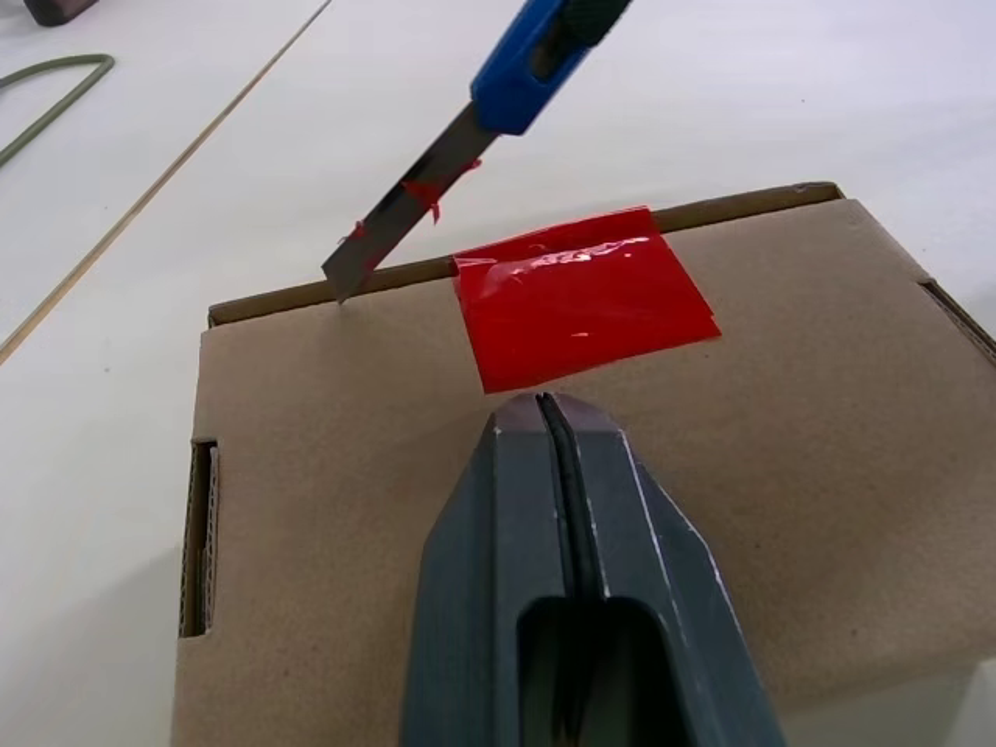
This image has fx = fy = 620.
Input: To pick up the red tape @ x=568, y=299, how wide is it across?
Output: Approximately 4.6 centimetres.
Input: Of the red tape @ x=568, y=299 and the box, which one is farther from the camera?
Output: That would be the red tape.
